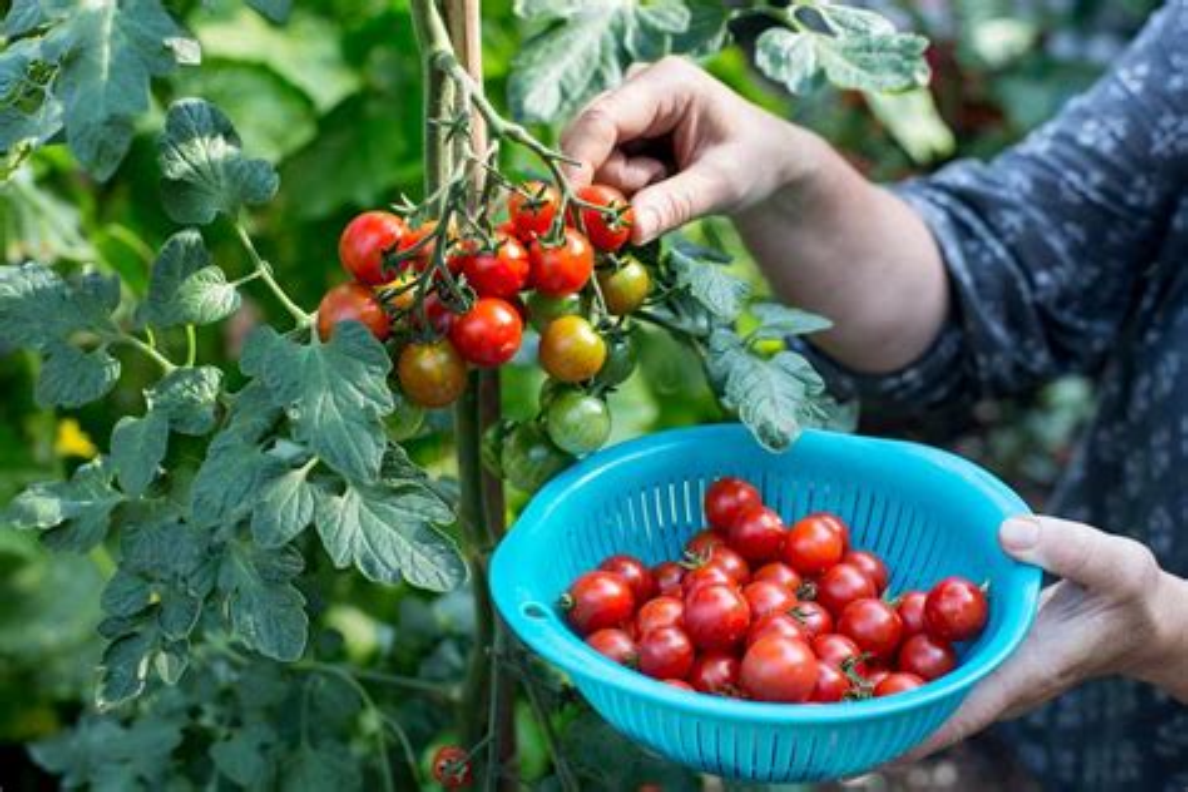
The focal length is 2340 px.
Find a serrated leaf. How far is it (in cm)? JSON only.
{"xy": [329, 394], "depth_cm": 85.5}
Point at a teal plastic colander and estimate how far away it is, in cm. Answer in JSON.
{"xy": [803, 479], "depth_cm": 106.1}
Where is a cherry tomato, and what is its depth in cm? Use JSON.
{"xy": [778, 670], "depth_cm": 93.2}
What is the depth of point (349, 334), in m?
0.863
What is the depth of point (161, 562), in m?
0.921
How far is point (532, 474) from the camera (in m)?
0.982
